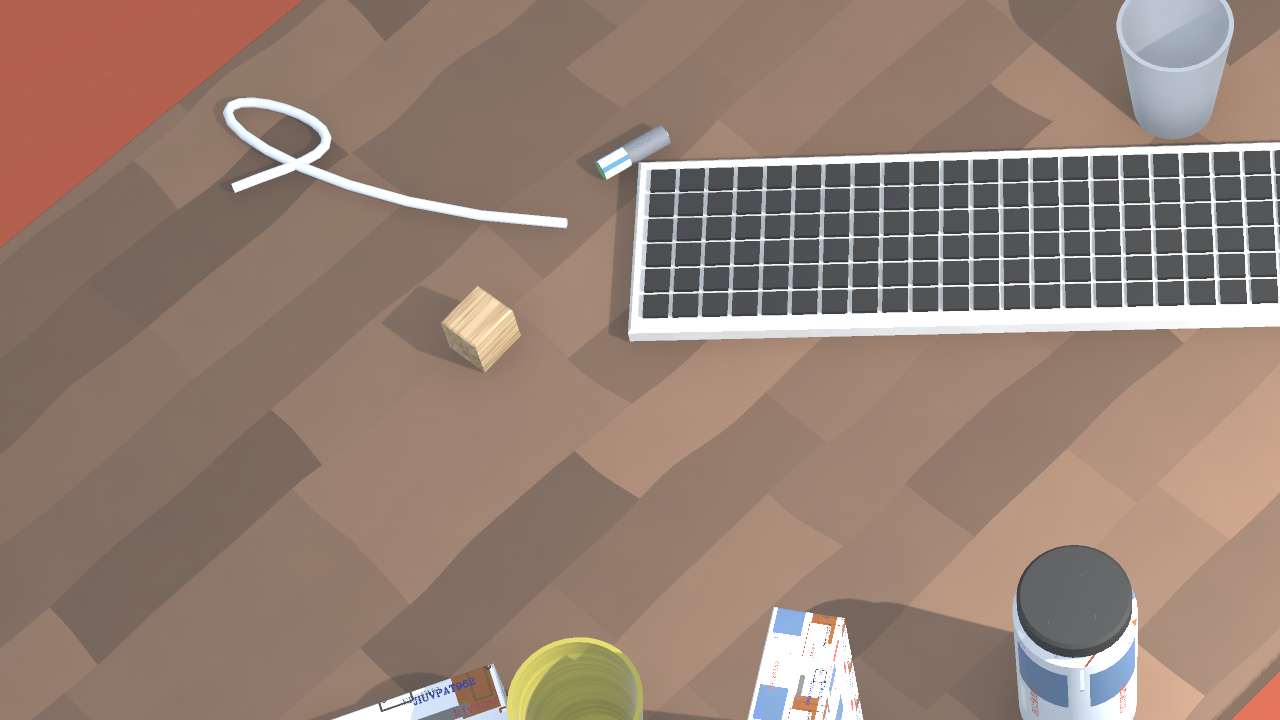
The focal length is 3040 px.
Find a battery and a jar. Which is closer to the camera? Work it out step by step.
Battery: at (633, 152), depth ~ 199.9 cm
Jar: at (1075, 637), depth ~ 163.9 cm
Depths: 163.9 < 199.9
Answer: jar
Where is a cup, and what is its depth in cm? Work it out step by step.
Pixel: (1174, 46)
Endpoints: (1125, 69), (1222, 69)
Apparent size = 1222 - 1125 = 97 px
Physical size ~ 6.0 cm
Depth = focal length * physical size / apparent size = 3040 * 6.0 / 97 = 188.0 cm
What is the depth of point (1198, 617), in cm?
179.5
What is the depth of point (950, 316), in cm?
190.3
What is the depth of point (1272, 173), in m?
1.92
